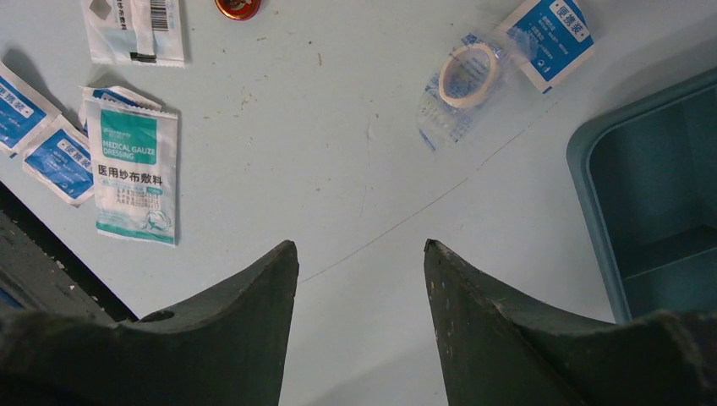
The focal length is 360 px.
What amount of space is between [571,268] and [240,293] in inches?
10.13

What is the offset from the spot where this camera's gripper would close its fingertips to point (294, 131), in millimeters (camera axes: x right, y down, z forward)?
(-43, -65, 90)

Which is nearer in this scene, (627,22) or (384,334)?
(627,22)

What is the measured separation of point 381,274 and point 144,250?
0.183 meters

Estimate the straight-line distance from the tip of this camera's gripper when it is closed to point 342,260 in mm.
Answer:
126

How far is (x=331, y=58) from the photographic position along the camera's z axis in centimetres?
22.3

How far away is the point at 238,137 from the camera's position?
0.243m

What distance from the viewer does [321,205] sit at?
257 millimetres

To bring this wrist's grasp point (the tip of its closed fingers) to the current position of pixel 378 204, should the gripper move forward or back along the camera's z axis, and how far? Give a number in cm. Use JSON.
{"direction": "forward", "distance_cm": 10.6}

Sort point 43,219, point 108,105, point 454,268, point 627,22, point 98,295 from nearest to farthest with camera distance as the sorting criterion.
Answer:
point 454,268
point 627,22
point 108,105
point 43,219
point 98,295

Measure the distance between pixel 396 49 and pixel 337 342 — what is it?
0.741 ft

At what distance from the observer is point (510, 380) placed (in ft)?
0.212

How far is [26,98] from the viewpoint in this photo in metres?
0.232

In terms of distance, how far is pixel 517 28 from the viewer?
0.204 meters

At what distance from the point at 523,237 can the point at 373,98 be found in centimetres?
14.4

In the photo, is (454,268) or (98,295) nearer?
(454,268)

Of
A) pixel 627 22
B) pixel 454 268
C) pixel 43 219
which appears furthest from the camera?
pixel 43 219

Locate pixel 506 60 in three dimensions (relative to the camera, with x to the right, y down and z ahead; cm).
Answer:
(8.8, -8.7, 21.8)

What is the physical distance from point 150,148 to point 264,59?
9.8 centimetres

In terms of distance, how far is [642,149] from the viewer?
0.760 feet

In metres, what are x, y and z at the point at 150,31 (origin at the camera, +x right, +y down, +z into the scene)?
(-0.128, -0.105, 0.219)

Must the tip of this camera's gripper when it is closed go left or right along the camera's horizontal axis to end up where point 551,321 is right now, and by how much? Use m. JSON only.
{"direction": "right", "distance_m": 0.035}

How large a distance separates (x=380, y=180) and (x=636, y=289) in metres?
0.206

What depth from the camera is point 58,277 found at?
28.6 centimetres

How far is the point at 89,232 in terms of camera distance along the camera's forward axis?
27.3cm

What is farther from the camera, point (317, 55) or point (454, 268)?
point (317, 55)

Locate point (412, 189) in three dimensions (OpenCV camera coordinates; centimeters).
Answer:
(3.5, -1.0, 25.0)
